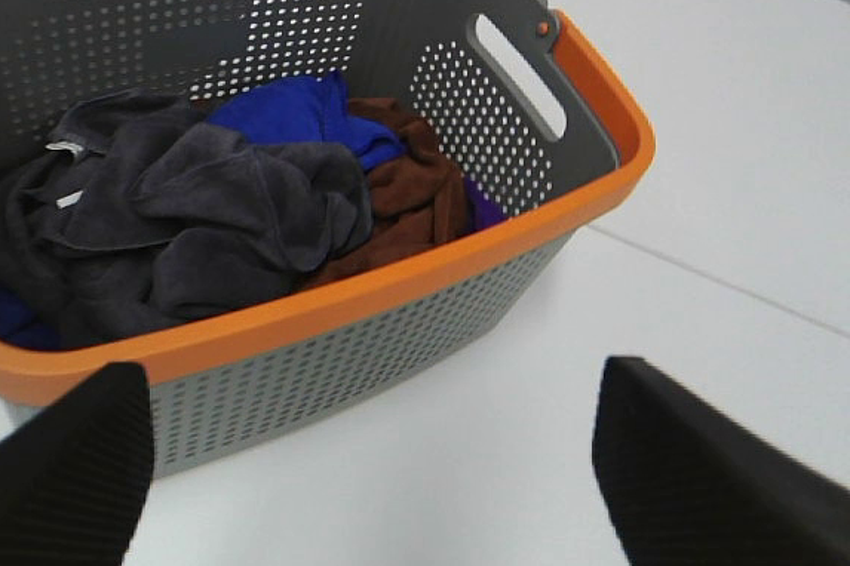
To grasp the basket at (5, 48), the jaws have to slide left.
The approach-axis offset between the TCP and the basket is 347mm.
